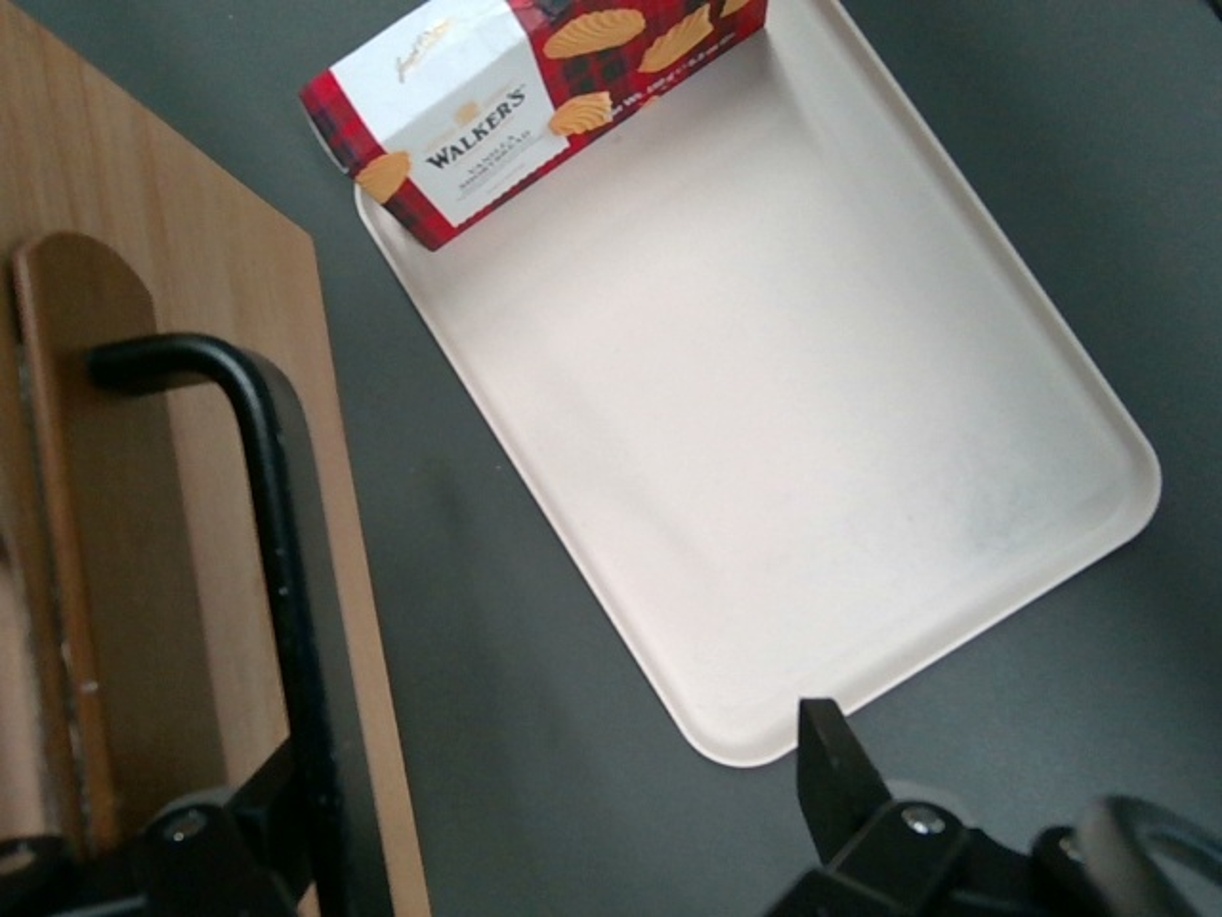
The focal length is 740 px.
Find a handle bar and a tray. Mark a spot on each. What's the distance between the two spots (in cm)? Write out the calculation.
Handle bar: pixel (287, 554), depth ≈ 11.6 cm
Tray: pixel (802, 383), depth ≈ 37.7 cm
Difference across the image ≈ 15.6 cm
Depth difference = 37.7 - 11.6 = 26.1 cm
Total distance = √(difference across the image² + depth difference²) = √(15.6² + 26.1²) = 30.4 cm
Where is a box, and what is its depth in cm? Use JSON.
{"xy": [516, 96], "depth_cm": 32.3}
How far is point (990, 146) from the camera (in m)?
0.373
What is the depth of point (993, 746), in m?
0.365
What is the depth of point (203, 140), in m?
0.412
